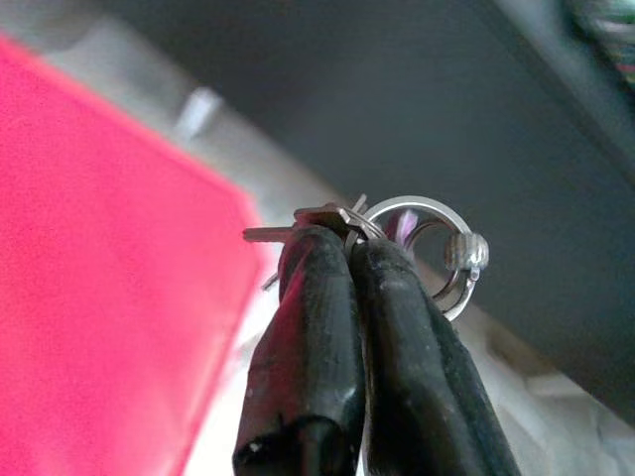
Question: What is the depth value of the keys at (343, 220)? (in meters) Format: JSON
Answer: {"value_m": 0.094}

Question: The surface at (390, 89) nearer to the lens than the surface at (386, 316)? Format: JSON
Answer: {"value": false}

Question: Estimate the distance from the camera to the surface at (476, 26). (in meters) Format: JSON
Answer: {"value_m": 0.411}

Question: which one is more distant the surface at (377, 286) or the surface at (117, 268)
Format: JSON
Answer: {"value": "surface at (117, 268)"}

